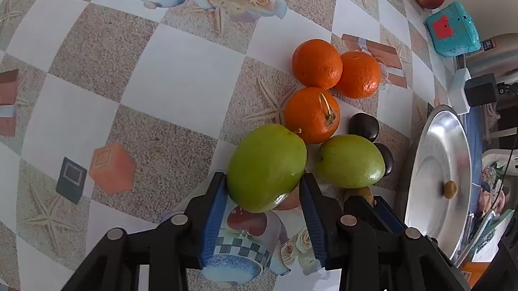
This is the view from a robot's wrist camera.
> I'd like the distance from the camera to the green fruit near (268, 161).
0.11 metres
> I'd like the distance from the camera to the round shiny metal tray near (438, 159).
0.23 metres
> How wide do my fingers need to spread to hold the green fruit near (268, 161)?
0.04 metres
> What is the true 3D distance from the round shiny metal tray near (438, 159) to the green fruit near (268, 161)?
0.27 metres
